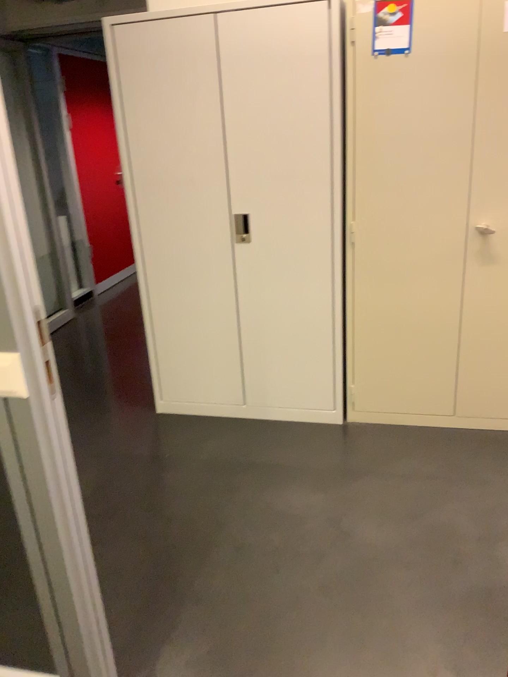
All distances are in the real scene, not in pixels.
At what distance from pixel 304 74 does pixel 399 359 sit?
133cm

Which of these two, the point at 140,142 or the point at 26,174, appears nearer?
the point at 140,142

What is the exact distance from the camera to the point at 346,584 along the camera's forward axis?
1836 millimetres

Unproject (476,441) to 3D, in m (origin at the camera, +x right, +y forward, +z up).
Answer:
(1.01, 2.57, -0.50)

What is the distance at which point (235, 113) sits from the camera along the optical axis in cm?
242

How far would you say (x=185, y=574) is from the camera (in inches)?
75.6

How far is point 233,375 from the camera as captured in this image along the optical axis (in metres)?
2.86

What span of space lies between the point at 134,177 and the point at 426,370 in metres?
1.63

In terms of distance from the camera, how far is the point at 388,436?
8.79 ft

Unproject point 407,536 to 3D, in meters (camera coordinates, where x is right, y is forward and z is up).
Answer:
(0.55, 2.03, -0.74)

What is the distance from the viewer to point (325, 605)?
5.77ft

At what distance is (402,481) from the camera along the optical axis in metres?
2.34

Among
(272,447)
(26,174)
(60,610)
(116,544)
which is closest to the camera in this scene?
(60,610)

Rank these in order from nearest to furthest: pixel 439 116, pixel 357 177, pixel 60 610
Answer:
pixel 60 610
pixel 439 116
pixel 357 177

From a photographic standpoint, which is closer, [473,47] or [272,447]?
[473,47]

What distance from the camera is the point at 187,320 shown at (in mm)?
2822

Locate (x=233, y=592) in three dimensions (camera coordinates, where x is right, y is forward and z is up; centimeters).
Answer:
(-6, 183, -85)

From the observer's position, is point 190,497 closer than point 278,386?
Yes

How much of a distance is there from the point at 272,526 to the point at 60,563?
103cm

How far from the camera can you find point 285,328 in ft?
8.92

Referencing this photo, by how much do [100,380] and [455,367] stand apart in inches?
80.9

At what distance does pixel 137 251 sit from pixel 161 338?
1.49 ft

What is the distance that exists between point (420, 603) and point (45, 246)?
3.69 m
